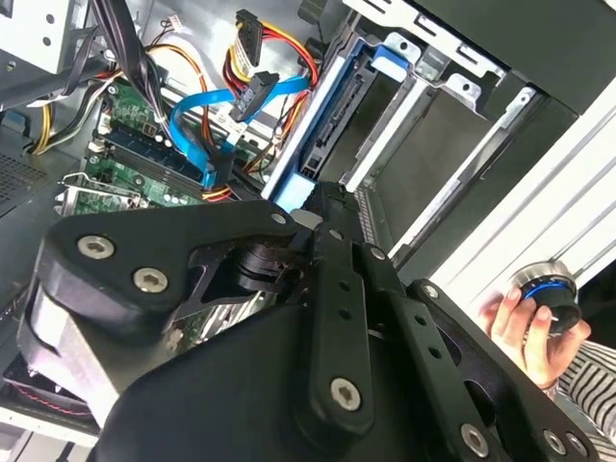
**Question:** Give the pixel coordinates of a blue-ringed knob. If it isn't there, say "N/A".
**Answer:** (548,290)

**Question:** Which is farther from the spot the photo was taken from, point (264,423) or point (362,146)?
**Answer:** point (362,146)

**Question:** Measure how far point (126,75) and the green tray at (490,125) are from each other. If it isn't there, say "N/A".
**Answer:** N/A

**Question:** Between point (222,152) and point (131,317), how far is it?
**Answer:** 24.5 cm

